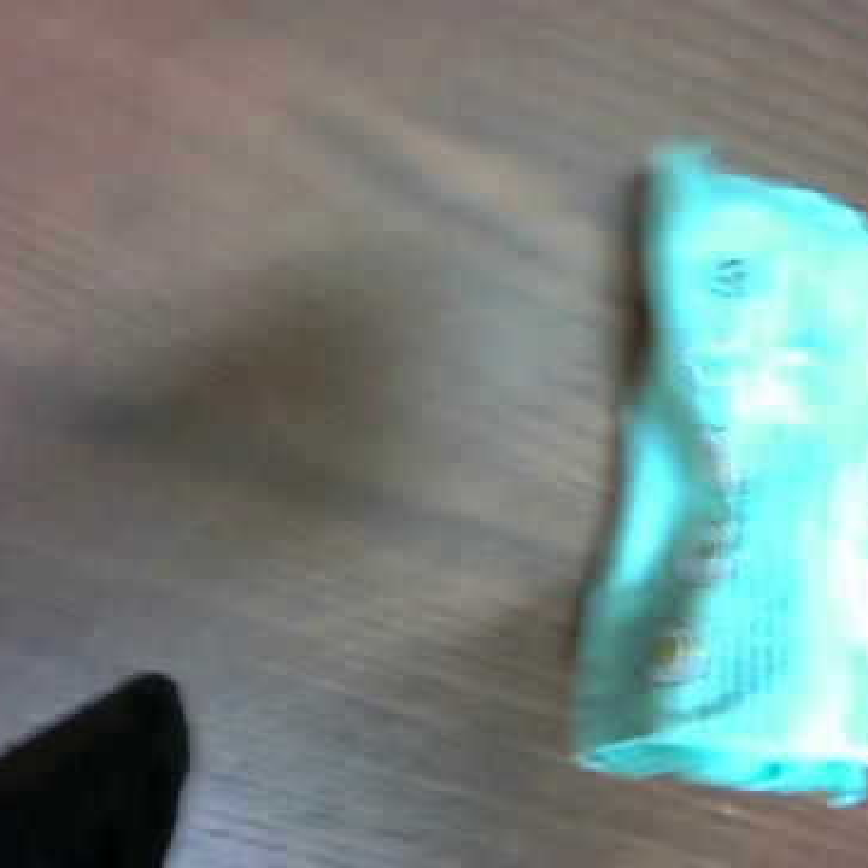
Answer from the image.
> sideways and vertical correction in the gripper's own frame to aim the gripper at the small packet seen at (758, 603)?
right by 4.1 cm, down by 2.5 cm
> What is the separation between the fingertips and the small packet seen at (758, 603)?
7.3 cm
